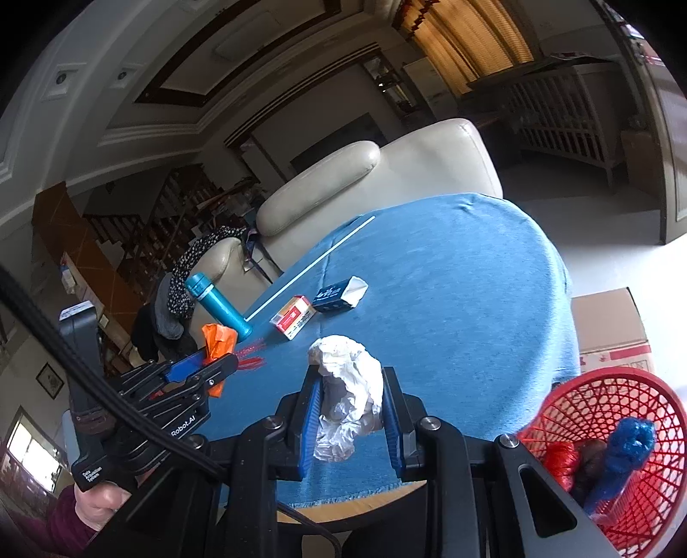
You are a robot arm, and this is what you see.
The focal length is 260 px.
If the camera pans steadily, which direction, left or right, keeps the blue cloth located at [463, 307] in view the longest?
right
Of the left or right border of the picture, which does the blue cloth located at [463, 307] sit nearer to?
right
